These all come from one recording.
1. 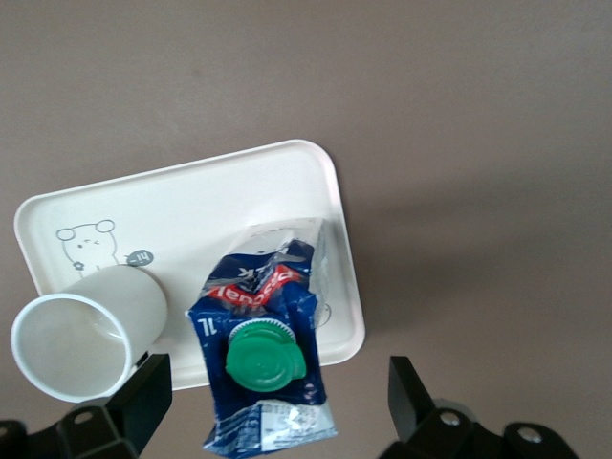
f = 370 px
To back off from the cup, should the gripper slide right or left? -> right
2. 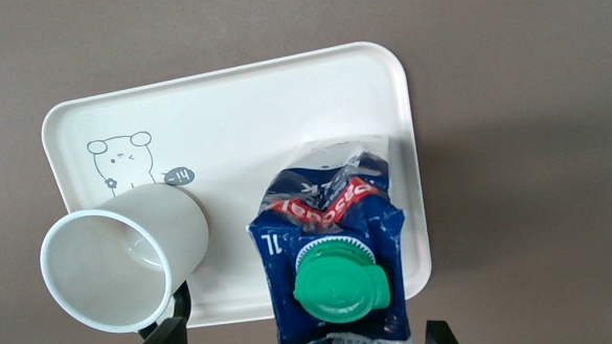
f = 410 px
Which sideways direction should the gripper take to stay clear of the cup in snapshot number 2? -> right
